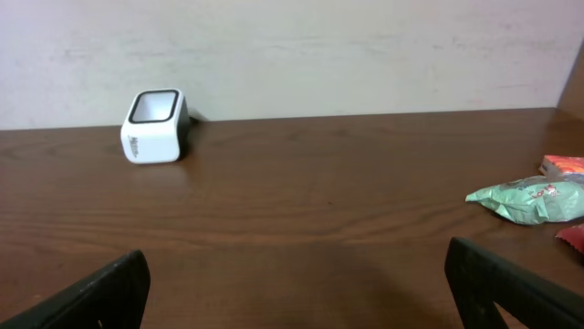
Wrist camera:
Say whether the green packet is less than 400 millimeters from the pincer tips.
Answer:
yes
